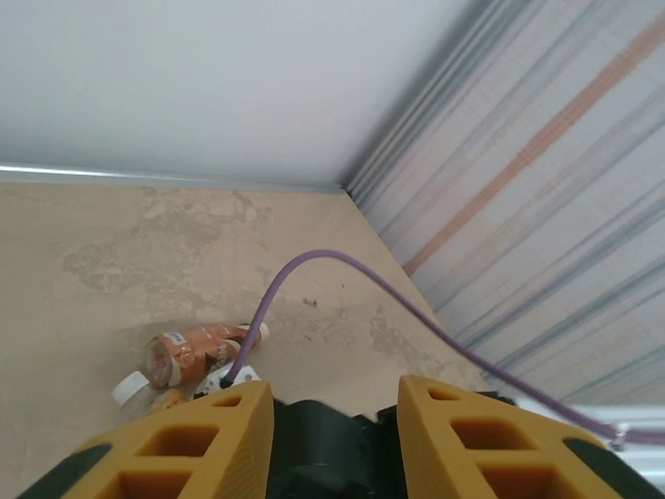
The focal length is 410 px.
fingertips to the white cap at 135,382 - 0.376 meters
fingertips to the bottle at 181,358 - 0.383 meters
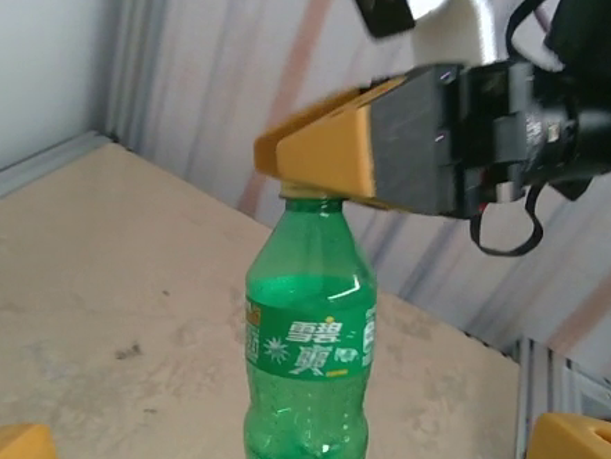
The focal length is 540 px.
fingertips to the label - 0.140 meters
fingertips to the translucent green bottle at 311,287 - 0.139 meters
